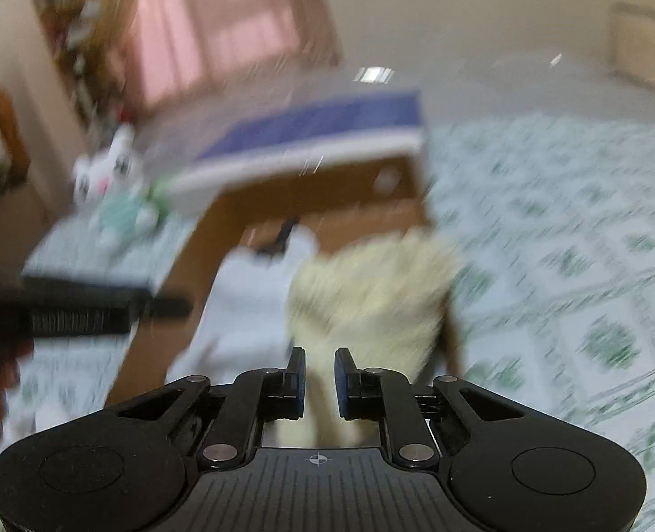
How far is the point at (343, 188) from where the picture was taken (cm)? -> I'd estimate 35.7 cm.
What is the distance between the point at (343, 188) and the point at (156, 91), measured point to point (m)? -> Just about 2.046 m.
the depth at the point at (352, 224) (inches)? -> 14.0 in.
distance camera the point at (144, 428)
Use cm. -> 6.2 cm from the camera.
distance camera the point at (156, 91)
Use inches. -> Estimated at 68.1 in.
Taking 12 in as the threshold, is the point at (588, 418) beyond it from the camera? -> No
